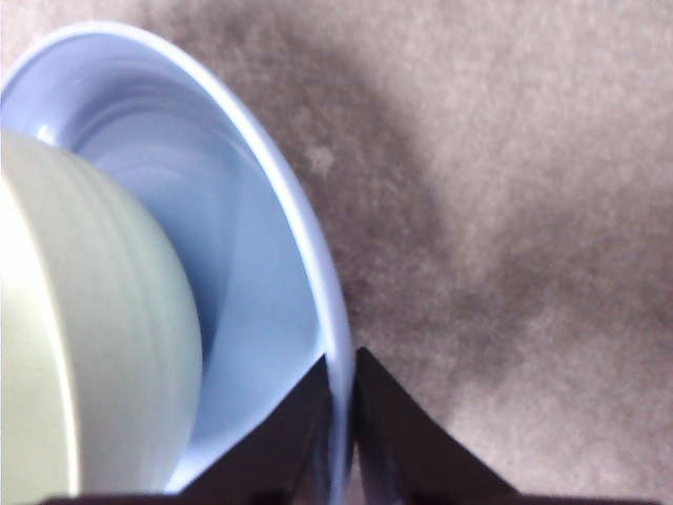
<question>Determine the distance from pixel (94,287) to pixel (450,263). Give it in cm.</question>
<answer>Approximately 8.2 cm.</answer>
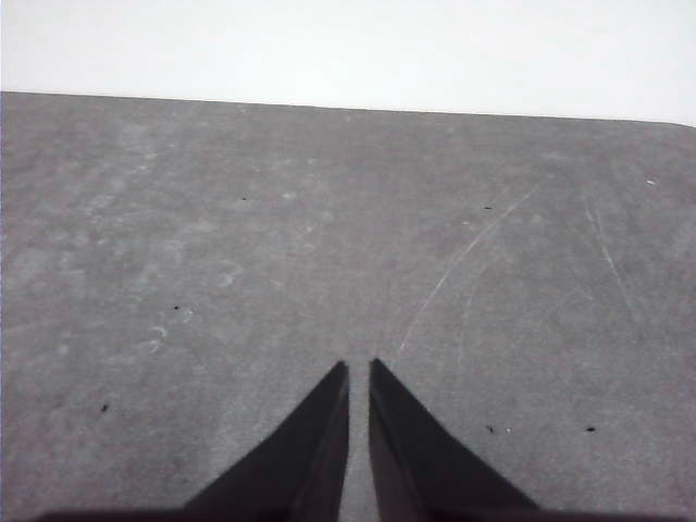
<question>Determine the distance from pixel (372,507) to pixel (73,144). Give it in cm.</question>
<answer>Approximately 49.3 cm.</answer>
